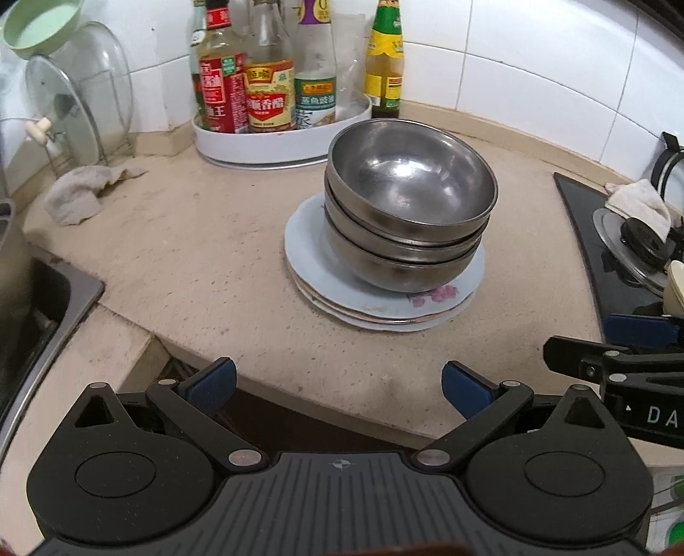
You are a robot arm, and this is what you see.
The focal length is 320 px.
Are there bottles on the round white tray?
Yes, several bottles stand on the round white tray.
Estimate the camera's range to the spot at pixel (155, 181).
About 16.2 in.
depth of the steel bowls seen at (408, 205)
About 8.2 in.
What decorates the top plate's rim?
The rim has a pink floral pattern on it.
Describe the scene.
A black gripper with blue pads reaches toward a beige kitchen counter, where metal bowls are stacked on top of plates. Sauce bottles stand at the back against a white tiled wall. A sink is on the left and a black stovetop with a pot lid is on the right.
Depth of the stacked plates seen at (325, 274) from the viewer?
About 9.5 in.
